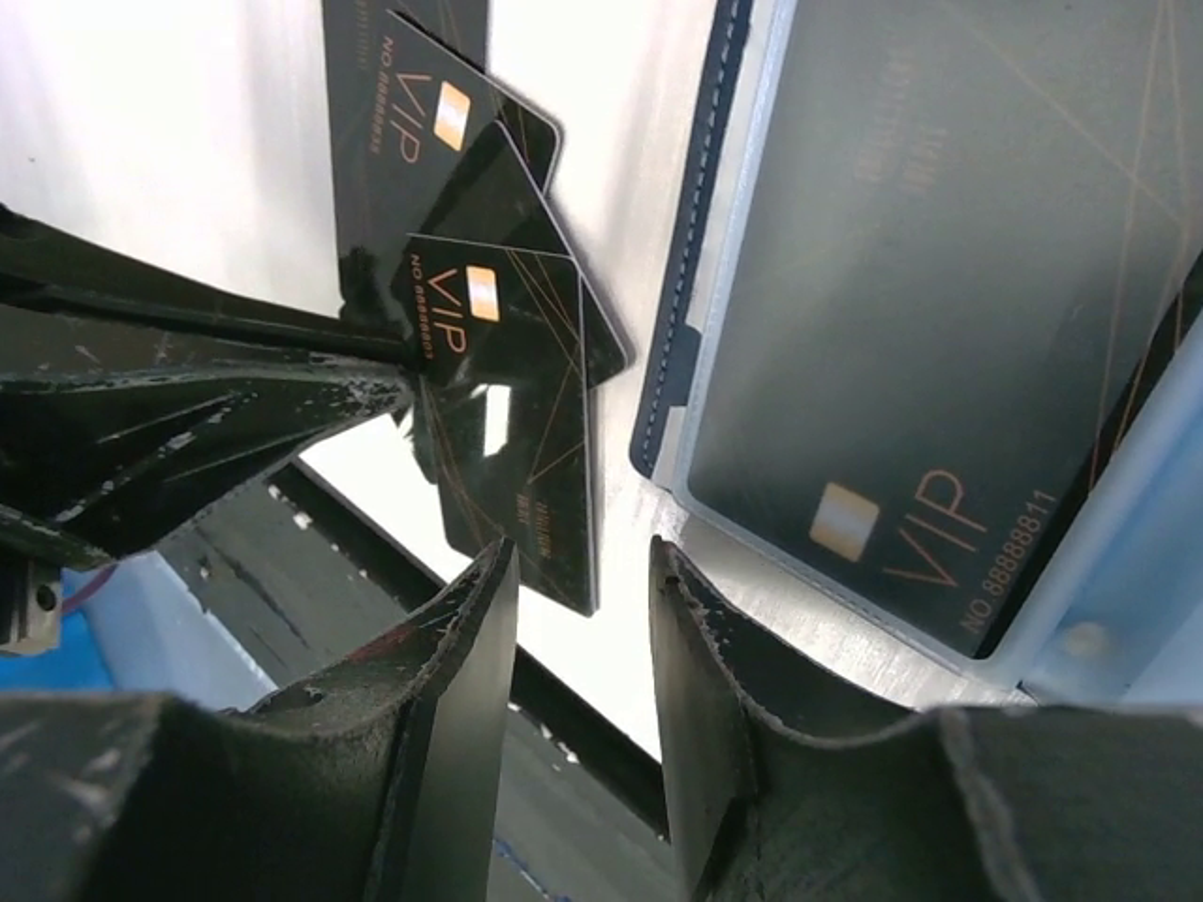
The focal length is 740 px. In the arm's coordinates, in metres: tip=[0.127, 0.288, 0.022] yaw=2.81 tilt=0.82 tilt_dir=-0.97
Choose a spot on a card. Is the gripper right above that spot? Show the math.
Card: at (495, 309)
Where the gripper would land: (625, 531)
Gap right in the image ≈ -0.034 m
Gap up in the image ≈ 0.044 m
Image right, in the arm's axes = (cos(yaw), sin(yaw)) = (cos(2.81), sin(2.81)) = (-0.946, 0.326)
Image up, in the arm's axes = (-sin(yaw), cos(yaw)) = (-0.326, -0.946)
Move = gap right × image right + gap up × image up = -0.034 × (-0.946, 0.326) + 0.044 × (-0.326, -0.946) = (0.018, -0.053) m
New position = tip + move = (0.127, 0.288) + (0.018, -0.053) = (0.145, 0.235) m
Distance to move = √(0.018² + (-0.053)²) = 0.056 m
Lined up (within 0.02 m)? 0.056 ≥ 0.02, so no
